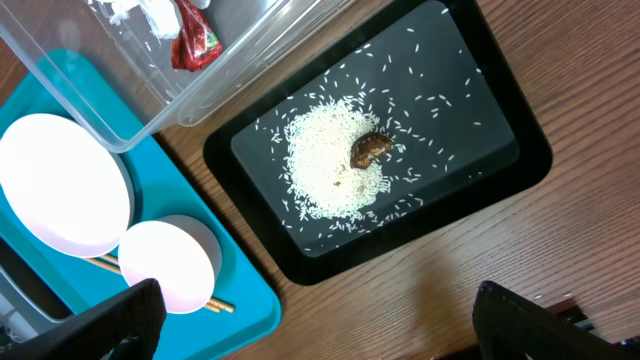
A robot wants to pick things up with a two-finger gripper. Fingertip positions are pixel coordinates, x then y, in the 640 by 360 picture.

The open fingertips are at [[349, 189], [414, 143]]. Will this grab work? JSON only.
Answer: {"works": false, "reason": "misses"}

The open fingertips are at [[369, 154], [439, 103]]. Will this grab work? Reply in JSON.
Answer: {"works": false, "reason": "finger_hits_object"}

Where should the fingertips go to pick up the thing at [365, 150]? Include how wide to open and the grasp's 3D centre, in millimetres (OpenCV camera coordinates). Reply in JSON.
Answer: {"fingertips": [[336, 172], [402, 126]], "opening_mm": 79, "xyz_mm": [50, -28, 319]}

